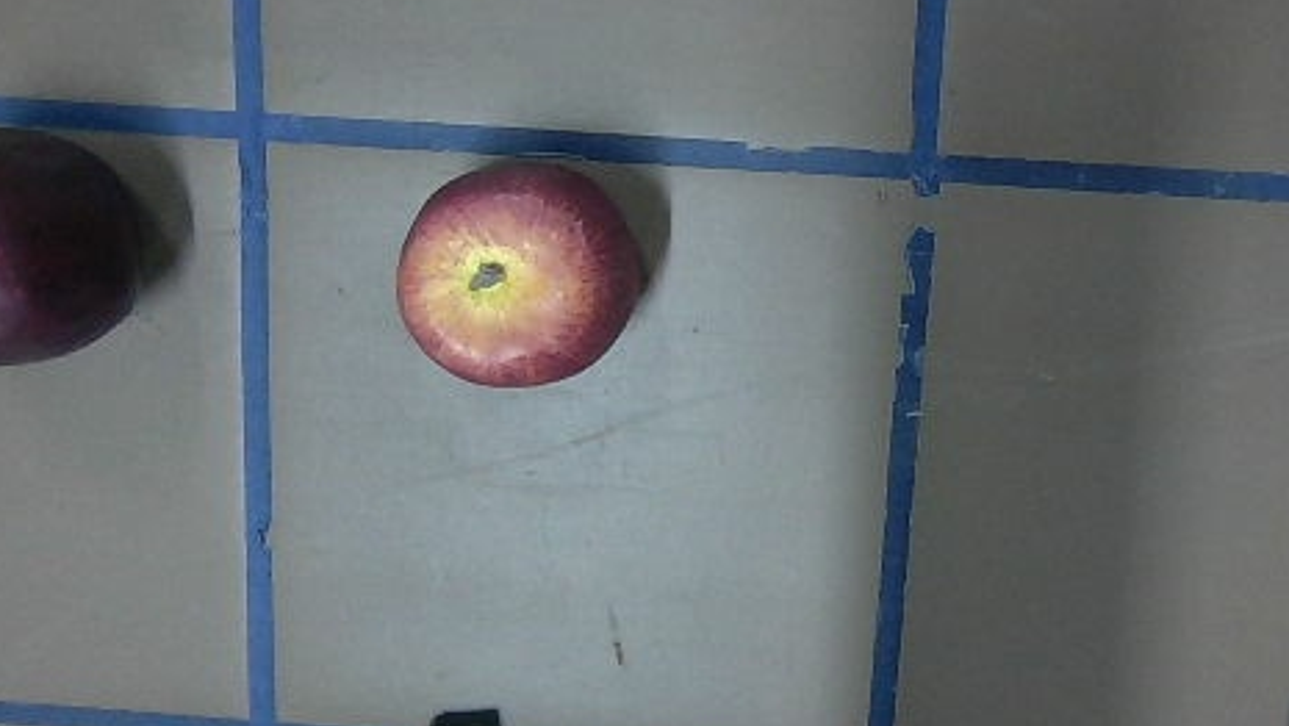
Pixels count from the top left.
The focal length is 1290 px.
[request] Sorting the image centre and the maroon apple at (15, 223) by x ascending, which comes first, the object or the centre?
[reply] the object
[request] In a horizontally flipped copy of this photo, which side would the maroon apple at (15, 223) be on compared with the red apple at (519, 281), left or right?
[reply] right
